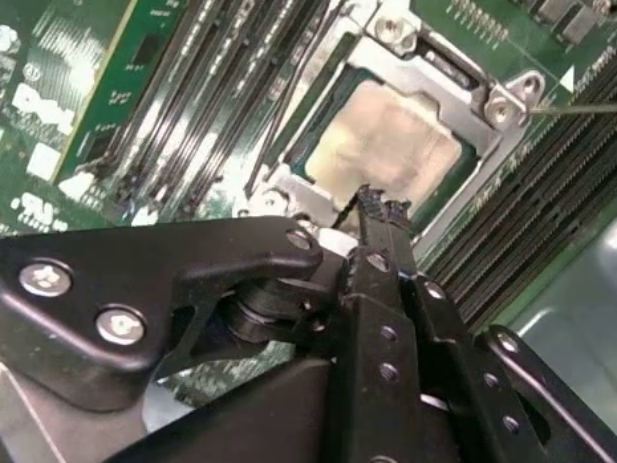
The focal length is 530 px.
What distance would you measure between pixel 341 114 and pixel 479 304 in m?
0.098

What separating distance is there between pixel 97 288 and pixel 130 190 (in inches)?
4.54

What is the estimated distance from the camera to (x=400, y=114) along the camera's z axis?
17.2 cm

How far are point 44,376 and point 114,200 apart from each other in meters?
0.120

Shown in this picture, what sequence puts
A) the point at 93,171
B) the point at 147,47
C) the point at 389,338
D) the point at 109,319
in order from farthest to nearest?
the point at 93,171 → the point at 147,47 → the point at 389,338 → the point at 109,319

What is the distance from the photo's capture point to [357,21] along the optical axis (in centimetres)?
16.5

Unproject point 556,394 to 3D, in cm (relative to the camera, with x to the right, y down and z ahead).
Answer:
(5.1, 3.4, 10.4)

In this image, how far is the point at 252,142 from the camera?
18.3 centimetres

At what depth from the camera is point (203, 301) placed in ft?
0.310

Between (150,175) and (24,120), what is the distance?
4.5 cm

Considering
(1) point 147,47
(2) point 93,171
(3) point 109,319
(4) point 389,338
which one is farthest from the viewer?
(2) point 93,171

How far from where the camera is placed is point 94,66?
0.574 ft

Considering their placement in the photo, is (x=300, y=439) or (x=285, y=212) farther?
(x=285, y=212)

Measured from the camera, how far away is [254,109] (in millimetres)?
178

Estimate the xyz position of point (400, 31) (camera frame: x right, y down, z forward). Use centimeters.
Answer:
(2.8, -6.1, 16.3)

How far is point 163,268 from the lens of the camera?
0.084 metres

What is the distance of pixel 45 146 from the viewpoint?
0.187 m

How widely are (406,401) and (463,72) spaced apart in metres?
0.125

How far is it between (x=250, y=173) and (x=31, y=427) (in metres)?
0.132

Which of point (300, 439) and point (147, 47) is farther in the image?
point (147, 47)

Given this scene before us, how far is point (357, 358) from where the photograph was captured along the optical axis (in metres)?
0.081

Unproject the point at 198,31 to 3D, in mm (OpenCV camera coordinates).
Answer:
(-34, -61, 166)

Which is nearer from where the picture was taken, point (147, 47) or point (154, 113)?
point (147, 47)
